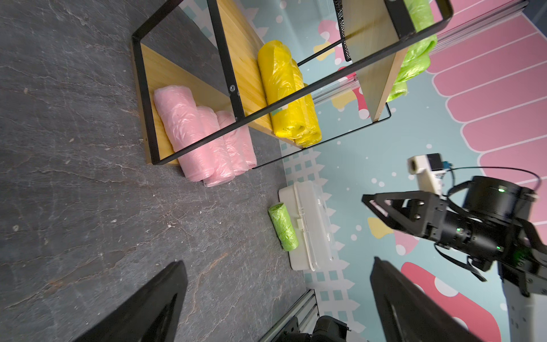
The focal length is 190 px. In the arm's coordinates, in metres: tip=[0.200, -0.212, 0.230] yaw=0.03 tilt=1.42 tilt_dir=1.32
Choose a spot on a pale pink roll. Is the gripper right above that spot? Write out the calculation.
Pale pink roll: at (175, 105)
Spot straight below the gripper: (61, 315)
Offset right in the image ≈ -0.036 m (measured in the arm's xy plane; from this camera angle, the point appears right of the landing spot)
Offset up in the image ≈ 0.240 m
Image right, in the arm's axes = (cos(yaw), sin(yaw)) = (cos(0.03), sin(0.03)) = (1.000, 0.030)
Image up, in the arm's axes = (-sin(yaw), cos(yaw)) = (-0.030, 1.000)
Move = offset right * image right + offset up * image up = -0.036 * (1.000, 0.030) + 0.240 * (-0.030, 1.000) = (-0.043, 0.239) m
Target = tip + move = (0.200, -0.212) + (-0.043, 0.239) = (0.157, 0.027) m
Length of the move = sqrt((-0.043)^2 + 0.239^2) = 0.243 m
Lined up (within 0.02 m)? 0.243 >= 0.02, so no
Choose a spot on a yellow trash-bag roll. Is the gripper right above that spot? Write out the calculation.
Yellow trash-bag roll: at (274, 54)
Spot straight below the gripper: (61, 315)
Offset right in the image ≈ -0.012 m (measured in the arm's xy plane; from this camera angle, the point appears right of the landing spot)
Offset up in the image ≈ 0.271 m
Image right, in the arm's axes = (cos(yaw), sin(yaw)) = (cos(0.03), sin(0.03)) = (1.000, 0.030)
Image up, in the arm's axes = (-sin(yaw), cos(yaw)) = (-0.030, 1.000)
Move = offset right * image right + offset up * image up = -0.012 * (1.000, 0.030) + 0.271 * (-0.030, 1.000) = (-0.020, 0.271) m
Target = tip + move = (0.200, -0.212) + (-0.020, 0.271) = (0.180, 0.059) m
Length of the move = sqrt((-0.020)^2 + 0.271^2) = 0.272 m
Lined up (within 0.02 m)? 0.272 >= 0.02, so no
